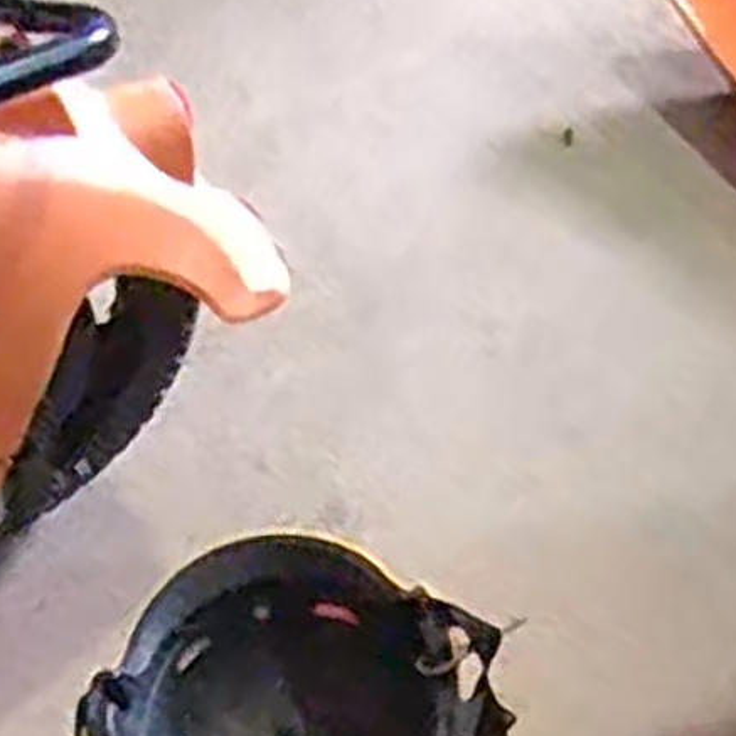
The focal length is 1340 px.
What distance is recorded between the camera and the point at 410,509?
977 millimetres

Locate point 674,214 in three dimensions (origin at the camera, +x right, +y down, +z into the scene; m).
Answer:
(0.262, -0.130, 1.149)

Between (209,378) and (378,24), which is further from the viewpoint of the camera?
(378,24)

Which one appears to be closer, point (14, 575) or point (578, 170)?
point (14, 575)

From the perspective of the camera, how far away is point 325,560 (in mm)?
844

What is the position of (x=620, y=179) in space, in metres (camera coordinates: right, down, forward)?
(0.220, -0.164, 1.172)

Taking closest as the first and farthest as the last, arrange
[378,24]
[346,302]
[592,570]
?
[592,570] < [346,302] < [378,24]

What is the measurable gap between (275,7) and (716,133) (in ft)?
1.375

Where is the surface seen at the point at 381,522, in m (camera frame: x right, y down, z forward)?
(0.010, 0.113, 0.968)

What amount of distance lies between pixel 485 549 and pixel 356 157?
1.307 feet

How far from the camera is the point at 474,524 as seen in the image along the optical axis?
968mm

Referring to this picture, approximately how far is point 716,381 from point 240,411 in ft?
1.211

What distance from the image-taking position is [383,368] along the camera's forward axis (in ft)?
3.487

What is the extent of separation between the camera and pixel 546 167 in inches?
46.46

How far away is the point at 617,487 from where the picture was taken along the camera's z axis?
988mm

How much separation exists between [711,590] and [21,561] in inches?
19.15

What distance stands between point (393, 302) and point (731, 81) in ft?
1.228

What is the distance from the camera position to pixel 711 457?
995 millimetres

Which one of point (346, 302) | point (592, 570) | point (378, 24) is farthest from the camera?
point (378, 24)

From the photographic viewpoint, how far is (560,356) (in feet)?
3.535

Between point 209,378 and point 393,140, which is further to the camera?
point 393,140

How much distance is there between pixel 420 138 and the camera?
47.00 inches

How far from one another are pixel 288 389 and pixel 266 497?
10.1cm
